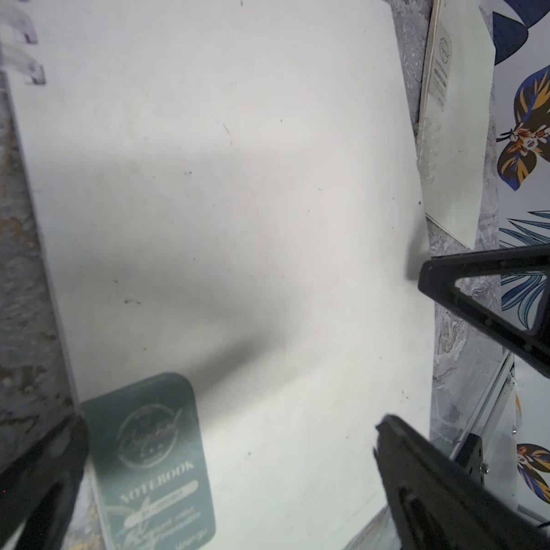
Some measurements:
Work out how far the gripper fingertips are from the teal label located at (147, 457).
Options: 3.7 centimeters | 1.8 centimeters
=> 3.7 centimeters
